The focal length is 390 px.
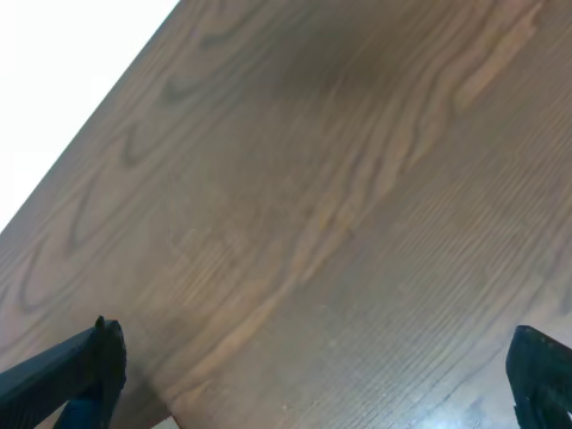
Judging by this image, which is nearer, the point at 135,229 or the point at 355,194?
the point at 355,194

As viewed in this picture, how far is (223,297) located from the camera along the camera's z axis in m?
0.418

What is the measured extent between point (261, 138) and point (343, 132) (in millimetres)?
91

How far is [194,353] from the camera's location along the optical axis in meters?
0.424

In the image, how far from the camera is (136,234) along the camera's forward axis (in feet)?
1.538

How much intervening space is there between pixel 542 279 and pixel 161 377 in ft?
1.298

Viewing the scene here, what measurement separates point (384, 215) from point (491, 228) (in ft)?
0.312

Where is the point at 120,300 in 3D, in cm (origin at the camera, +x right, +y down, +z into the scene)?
(-19.2, 10.1, 46.7)

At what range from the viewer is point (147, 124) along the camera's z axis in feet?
1.571

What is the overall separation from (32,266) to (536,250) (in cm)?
58.1

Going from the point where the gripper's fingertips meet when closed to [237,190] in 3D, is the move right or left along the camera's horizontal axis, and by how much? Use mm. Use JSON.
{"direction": "left", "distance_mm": 58}

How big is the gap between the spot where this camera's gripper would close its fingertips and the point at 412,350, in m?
0.284

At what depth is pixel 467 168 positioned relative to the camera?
1.112 feet

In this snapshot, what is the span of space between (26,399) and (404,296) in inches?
12.71

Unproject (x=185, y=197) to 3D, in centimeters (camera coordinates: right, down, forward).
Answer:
(-11.3, -2.0, 44.9)

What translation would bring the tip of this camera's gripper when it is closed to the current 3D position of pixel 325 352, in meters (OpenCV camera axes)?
(0.032, 0.098, 0.277)

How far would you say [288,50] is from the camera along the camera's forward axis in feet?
1.372

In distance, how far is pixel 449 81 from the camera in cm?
35.2

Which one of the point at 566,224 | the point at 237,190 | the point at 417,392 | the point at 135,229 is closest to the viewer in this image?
the point at 566,224

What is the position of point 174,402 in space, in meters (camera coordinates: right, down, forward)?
(-0.120, 0.203, 0.427)

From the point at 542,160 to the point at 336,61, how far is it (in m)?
0.218

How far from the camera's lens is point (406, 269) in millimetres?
351

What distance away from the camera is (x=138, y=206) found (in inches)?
18.56

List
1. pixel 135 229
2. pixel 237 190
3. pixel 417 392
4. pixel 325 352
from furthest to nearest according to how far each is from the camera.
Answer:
pixel 135 229, pixel 237 190, pixel 325 352, pixel 417 392

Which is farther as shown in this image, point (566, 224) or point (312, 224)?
point (312, 224)

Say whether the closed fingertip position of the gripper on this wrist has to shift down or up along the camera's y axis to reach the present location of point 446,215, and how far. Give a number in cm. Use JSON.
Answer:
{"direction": "up", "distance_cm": 3.4}

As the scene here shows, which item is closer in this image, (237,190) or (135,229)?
(237,190)
